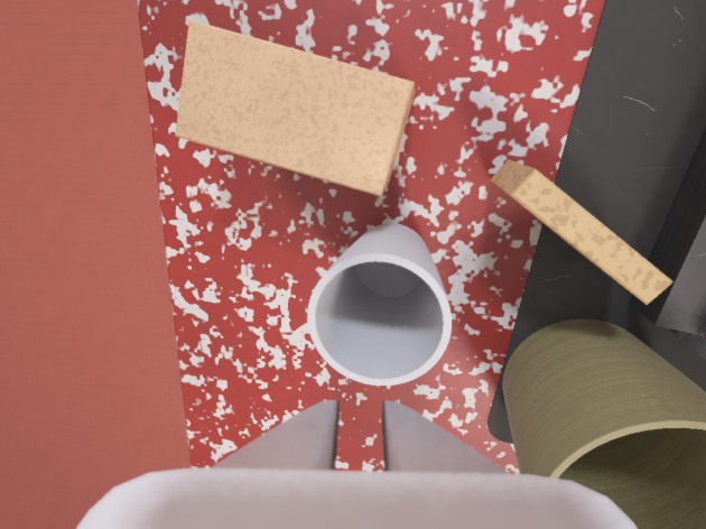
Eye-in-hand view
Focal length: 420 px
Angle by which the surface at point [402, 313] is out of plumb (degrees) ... 5°
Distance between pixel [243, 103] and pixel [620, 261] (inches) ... 6 inches
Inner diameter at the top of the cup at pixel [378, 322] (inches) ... 2 inches
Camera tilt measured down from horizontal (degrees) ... 70°
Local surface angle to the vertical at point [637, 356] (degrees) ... 3°
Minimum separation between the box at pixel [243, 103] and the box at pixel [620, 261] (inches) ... 2 inches
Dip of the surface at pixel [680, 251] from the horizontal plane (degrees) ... 90°
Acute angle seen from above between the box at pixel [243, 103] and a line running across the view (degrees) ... 15°
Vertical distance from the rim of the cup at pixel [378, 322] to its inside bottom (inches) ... 3 inches
